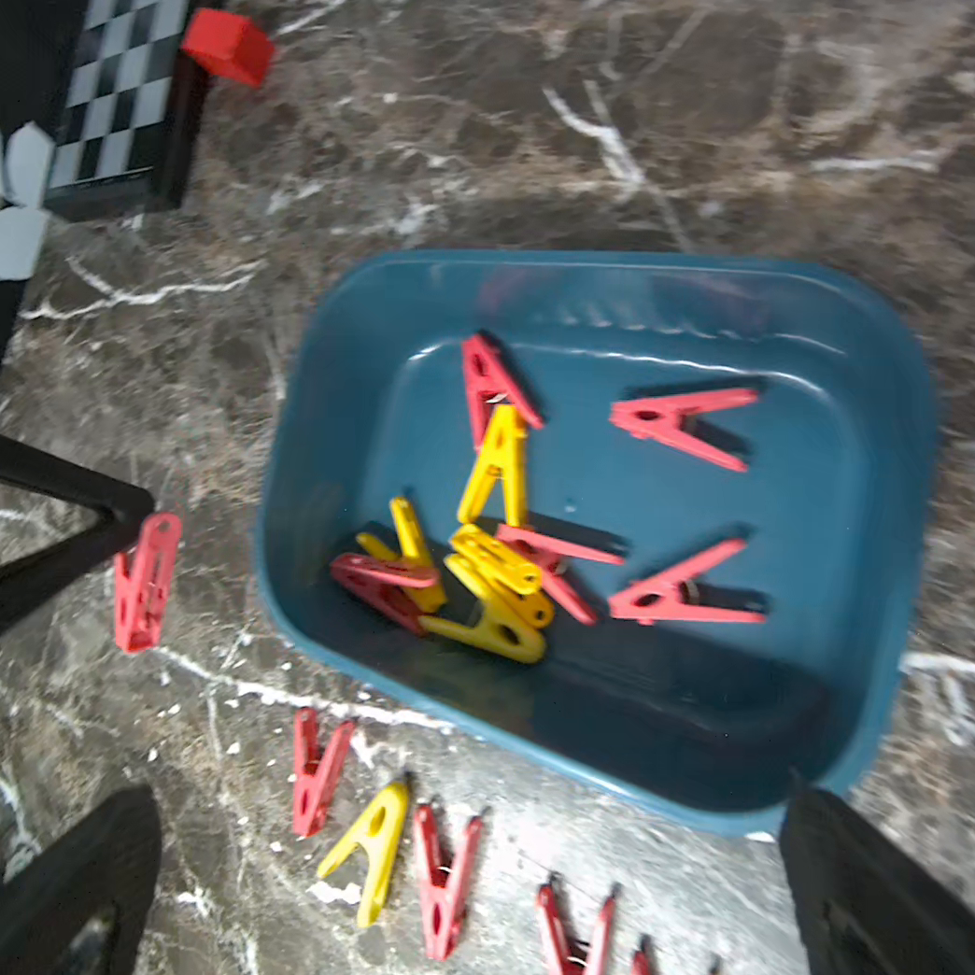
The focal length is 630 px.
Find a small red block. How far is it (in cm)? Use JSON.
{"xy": [230, 45], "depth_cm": 42.0}
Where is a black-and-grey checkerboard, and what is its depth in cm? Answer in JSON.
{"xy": [132, 56], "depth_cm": 47.4}
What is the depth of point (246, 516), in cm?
38.2
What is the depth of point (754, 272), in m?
0.20
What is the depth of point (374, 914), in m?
0.29
